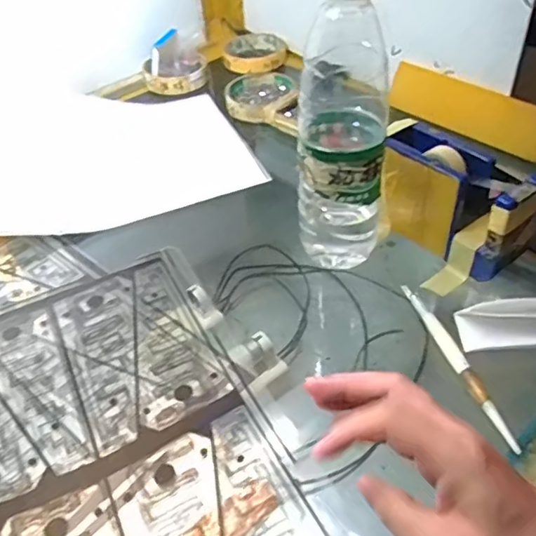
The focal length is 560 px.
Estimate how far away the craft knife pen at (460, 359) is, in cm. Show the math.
Edges: (405, 285), (519, 455)
Physical size parallel to the image plane ≈ 14.1 cm
Size in pixels = √((519 - 405)² + (455 - 285)²) = 205 px
Distance from the camera = focal length · physical size / size in pixels = 560 · 14.1 / 205 = 38.5 cm
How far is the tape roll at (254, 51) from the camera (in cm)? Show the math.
Edges: (222, 56), (287, 50)
Physical size parallel to the image plane ≈ 9.0 cm
Size in pixels = √((287 - 222)² + (56 - 50)²) = 65 px
Distance from the camera = focal length · physical size / size in pixels = 560 · 9.0 / 65 = 77.5 cm
